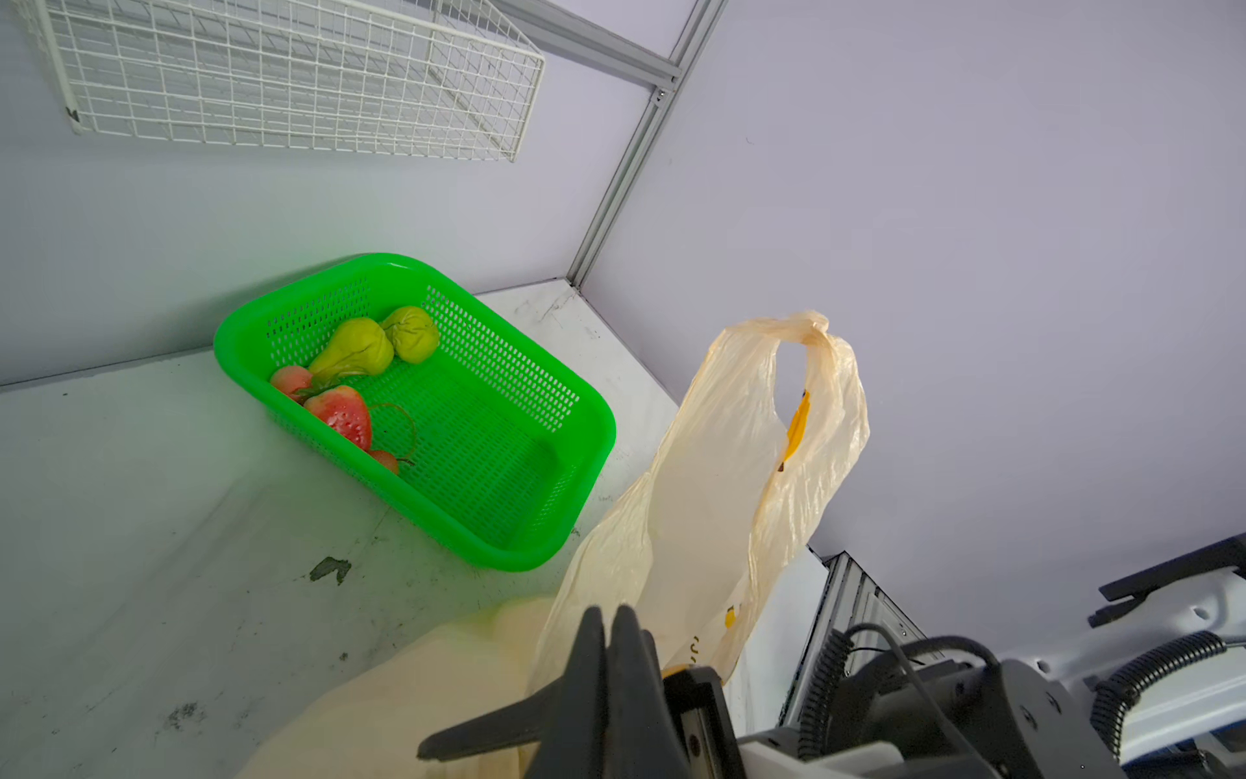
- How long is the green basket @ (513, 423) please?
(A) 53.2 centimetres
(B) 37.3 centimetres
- (B)
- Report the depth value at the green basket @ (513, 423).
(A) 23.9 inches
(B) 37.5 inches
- (A)
